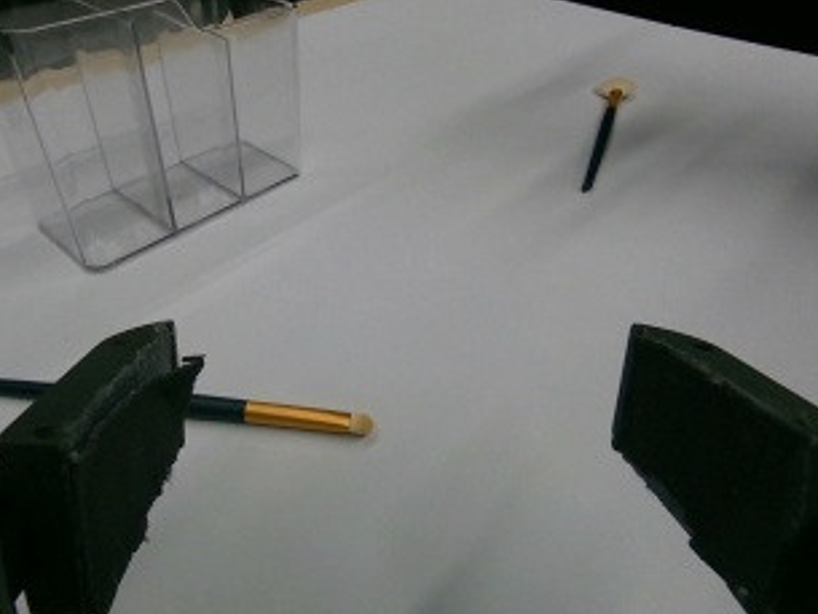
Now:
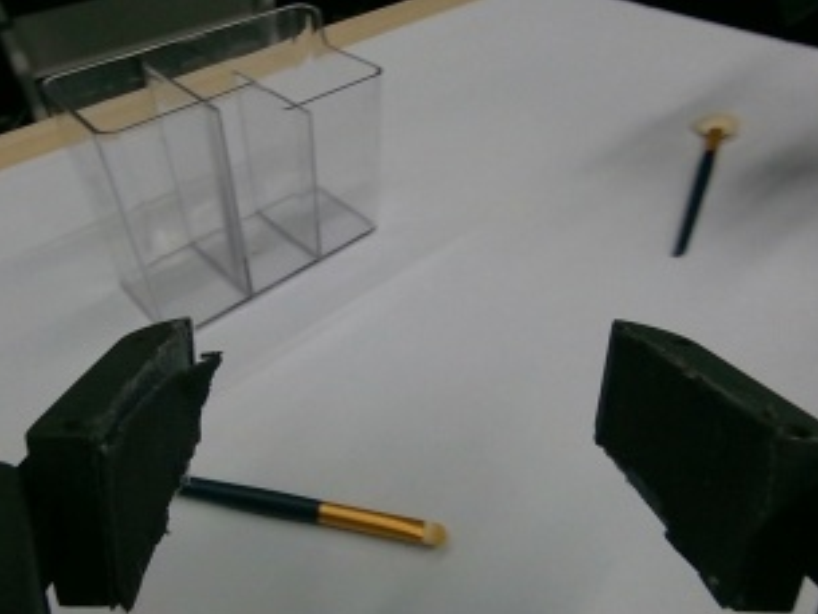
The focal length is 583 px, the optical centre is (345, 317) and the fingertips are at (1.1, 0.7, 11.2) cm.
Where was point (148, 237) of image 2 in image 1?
[72, 182]
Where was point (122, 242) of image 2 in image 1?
[44, 188]
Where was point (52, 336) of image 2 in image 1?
out of view
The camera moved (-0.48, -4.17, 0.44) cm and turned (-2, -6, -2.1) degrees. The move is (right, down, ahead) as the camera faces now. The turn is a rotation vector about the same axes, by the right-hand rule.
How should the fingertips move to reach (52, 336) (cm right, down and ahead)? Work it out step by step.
In image 1: out of view, so can't triangulate
Depth ≈ 26.2 cm
Right of the camera = (x − centre x) × depth / focal length = (52 − 345) × 26.2 / 583 = -13.2 cm
Down from the camera = (y − centre y) × depth / focal length = (336 − 317) × 26.2 / 583 = 0.9 cm
From the fingertips = (right, down, depth) − fingertips = (-13.2, 0.9, 26.2) − (1.1, 0.7, 11.2) = (-14.3, 0.2, 15.0) cm
Between the fingers? no
